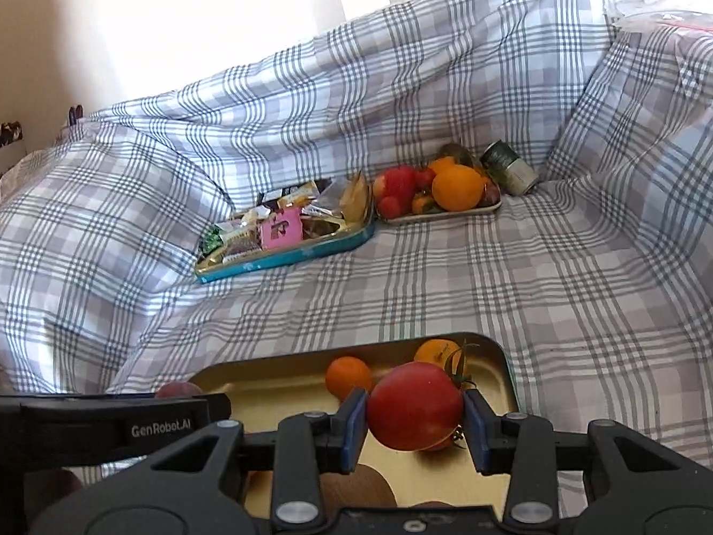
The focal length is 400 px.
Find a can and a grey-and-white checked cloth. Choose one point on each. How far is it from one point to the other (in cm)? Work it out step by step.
Can: pixel (512, 174), depth ≈ 61.4 cm
Grey-and-white checked cloth: pixel (652, 290), depth ≈ 36.4 cm
Difference across the image ≈ 21.1 cm
Depth difference = 61.4 - 36.4 = 25.0 cm
Total distance = √(difference across the image² + depth difference²) = √(21.1² + 25.0²) = 32.7 cm
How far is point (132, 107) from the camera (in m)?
0.572
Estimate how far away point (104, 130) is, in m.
0.573
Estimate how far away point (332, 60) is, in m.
0.557
